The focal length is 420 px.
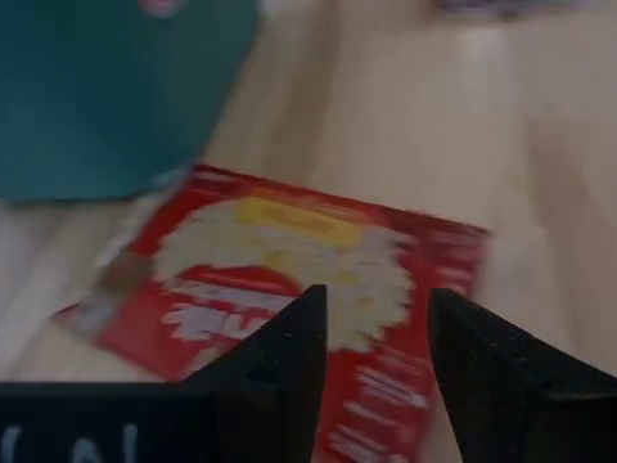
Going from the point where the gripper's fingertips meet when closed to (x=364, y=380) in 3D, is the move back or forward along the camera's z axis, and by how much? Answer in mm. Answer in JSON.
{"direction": "forward", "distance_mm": 31}

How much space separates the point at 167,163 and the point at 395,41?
0.176m

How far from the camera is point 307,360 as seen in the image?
0.076 meters

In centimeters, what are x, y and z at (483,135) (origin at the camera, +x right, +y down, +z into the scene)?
(9.4, -5.1, 21.5)

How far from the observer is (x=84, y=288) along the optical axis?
213mm

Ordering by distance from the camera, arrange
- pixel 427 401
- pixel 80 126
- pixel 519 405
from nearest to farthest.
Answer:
pixel 519 405, pixel 427 401, pixel 80 126

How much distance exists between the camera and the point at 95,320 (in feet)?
0.596

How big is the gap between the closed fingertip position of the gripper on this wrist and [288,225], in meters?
0.090

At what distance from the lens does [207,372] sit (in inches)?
2.55

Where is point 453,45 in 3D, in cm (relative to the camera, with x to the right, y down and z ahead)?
(9.7, -12.4, 27.1)

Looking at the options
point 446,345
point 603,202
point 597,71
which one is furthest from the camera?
point 597,71

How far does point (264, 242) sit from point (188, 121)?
0.334 feet

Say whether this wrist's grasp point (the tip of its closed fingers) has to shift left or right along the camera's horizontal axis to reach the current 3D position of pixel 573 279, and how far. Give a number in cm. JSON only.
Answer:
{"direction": "right", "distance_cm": 8.6}

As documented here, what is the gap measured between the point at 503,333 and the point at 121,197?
22.5cm

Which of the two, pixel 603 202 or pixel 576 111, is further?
pixel 576 111

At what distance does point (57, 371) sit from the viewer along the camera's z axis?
18.9 centimetres

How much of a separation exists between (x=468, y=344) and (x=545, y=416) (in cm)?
2.3

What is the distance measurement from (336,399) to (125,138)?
0.529 feet

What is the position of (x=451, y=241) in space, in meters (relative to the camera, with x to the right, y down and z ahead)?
(0.059, 0.004, 0.166)

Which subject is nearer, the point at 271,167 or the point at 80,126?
the point at 80,126

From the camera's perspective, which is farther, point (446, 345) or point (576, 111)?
point (576, 111)

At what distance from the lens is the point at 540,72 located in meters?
0.235

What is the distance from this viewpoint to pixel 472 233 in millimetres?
167

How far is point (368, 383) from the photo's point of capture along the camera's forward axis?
5.41 inches

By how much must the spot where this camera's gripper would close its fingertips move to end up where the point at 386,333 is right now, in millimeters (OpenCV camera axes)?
(8, 16, 39)

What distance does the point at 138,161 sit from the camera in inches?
8.94

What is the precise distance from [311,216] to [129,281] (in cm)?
8.6
